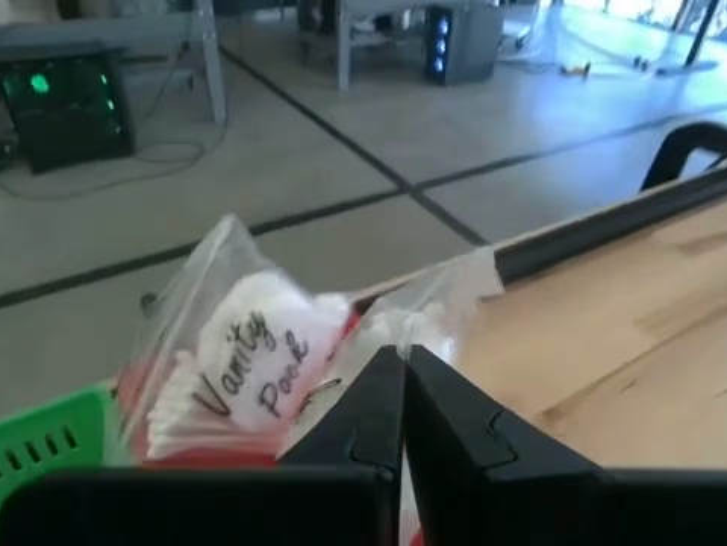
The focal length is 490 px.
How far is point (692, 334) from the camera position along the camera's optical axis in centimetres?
33.4

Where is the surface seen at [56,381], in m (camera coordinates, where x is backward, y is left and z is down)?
(-1.403, 0.887, 0.313)

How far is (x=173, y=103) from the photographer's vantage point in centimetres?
318.7

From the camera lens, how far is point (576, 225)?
413 mm

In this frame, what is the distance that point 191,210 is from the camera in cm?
216.6

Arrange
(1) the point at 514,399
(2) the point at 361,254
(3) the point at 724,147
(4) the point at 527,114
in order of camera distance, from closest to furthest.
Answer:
(1) the point at 514,399, (3) the point at 724,147, (2) the point at 361,254, (4) the point at 527,114

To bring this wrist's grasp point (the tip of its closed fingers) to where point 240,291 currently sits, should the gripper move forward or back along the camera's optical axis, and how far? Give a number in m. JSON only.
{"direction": "forward", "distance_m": 0.085}

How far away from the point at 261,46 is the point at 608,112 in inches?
111.56

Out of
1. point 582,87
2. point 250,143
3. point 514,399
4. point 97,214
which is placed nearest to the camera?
point 514,399

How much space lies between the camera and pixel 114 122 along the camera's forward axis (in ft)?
8.162

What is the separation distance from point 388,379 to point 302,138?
111.41 inches

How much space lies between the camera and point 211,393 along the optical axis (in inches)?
7.42

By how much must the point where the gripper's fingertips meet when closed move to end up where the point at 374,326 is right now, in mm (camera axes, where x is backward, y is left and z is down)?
(-22, 7, -6)

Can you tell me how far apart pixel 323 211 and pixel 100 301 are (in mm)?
946

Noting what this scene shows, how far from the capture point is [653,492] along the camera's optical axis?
3.5cm

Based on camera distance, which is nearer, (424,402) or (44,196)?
(424,402)

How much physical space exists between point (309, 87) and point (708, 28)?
3.267 metres

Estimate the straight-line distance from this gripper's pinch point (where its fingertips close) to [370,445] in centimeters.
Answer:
4.8

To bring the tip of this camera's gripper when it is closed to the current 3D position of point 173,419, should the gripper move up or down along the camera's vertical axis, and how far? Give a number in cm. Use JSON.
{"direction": "down", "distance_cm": 3.5}

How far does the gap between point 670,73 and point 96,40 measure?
412.7 cm

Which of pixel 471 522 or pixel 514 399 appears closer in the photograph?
pixel 471 522

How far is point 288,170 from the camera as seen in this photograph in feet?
8.111

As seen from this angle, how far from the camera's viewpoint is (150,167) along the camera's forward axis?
8.140 feet

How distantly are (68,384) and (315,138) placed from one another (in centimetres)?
185.3

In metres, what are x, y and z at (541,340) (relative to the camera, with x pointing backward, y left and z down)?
(-0.324, -0.118, 0.045)

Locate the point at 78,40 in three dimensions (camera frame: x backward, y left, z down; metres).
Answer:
(-2.380, 1.394, -1.135)

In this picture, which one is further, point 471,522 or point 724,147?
point 724,147
